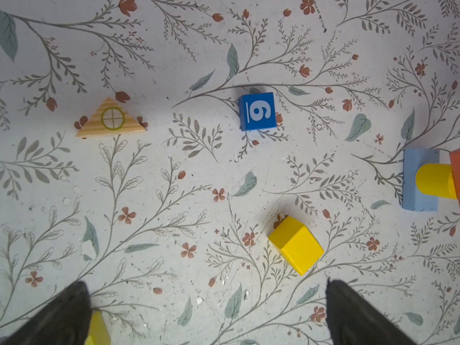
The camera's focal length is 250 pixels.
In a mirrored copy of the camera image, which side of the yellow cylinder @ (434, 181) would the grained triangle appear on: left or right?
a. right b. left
a.
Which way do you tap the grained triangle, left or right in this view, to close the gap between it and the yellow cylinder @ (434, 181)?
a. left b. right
b.
